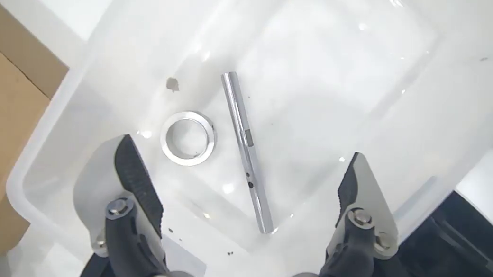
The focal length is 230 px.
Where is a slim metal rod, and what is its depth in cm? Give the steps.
Pixel: (245, 152)
Opposite edges: (228, 72), (268, 234)
Span in pixels = √((268 − 228)² + (234 − 72)²) = 167 px
Real span ≈ 15.7 cm
Distance from the camera = focal length × real span / span in pixels = 230 × 15.7 / 167 = 21.6 cm
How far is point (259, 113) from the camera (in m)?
0.21
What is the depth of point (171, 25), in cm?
19.6
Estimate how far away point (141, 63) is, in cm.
20.3
